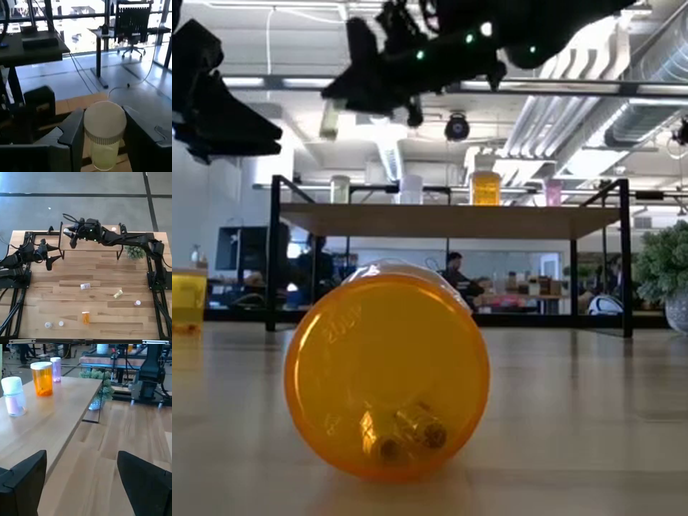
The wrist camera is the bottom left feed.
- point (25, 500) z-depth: 7 cm.
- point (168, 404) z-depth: 66 cm.
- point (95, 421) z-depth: 54 cm.
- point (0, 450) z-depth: 19 cm.
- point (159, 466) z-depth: 38 cm.
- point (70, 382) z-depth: 43 cm.
